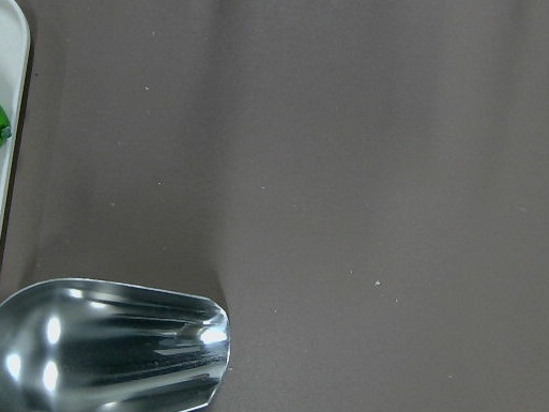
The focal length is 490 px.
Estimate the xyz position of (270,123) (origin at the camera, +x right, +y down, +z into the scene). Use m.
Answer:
(-0.003, -0.056, 0.332)

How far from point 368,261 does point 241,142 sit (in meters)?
0.118

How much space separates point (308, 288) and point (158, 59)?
7.26 inches

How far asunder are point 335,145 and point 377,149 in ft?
0.093

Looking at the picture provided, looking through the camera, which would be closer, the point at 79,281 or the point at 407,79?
the point at 79,281

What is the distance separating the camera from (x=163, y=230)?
0.334 meters

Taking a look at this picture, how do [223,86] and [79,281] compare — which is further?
[223,86]

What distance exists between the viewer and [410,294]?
1.113 feet

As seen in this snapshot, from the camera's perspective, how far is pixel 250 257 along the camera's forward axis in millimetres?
336

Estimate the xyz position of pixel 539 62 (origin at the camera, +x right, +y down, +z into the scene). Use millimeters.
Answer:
(180, -97, 335)

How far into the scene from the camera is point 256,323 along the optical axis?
338mm

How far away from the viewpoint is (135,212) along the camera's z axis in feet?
1.091

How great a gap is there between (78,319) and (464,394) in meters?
0.261

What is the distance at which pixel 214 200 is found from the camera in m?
0.334

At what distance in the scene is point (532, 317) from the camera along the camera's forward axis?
1.122 ft

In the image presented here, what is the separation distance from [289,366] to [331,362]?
0.029 m

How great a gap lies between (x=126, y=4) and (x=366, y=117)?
0.178 m

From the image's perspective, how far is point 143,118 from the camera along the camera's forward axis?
0.330m

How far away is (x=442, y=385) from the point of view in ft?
1.123

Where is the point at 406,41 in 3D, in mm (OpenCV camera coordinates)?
(89, -111, 332)
